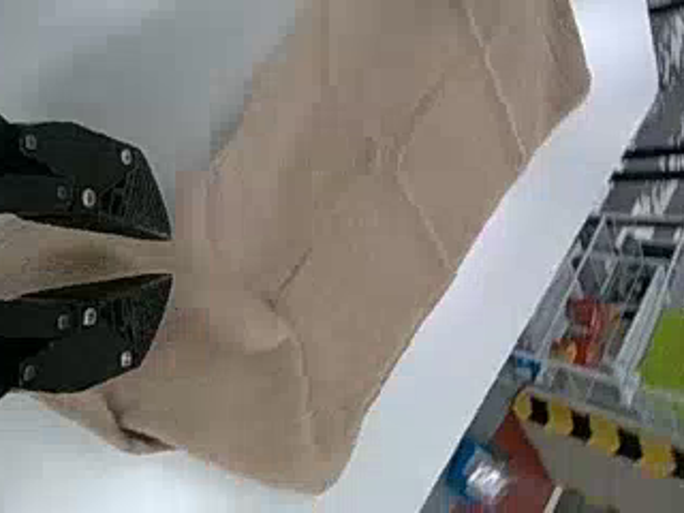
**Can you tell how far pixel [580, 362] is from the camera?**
It's 162.2 centimetres away.

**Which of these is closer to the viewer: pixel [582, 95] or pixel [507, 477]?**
The nearer one is pixel [582, 95].

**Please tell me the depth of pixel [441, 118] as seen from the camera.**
That's 48.7 centimetres.

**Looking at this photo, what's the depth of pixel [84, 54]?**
The camera is 27.0 centimetres from pixel [84, 54].

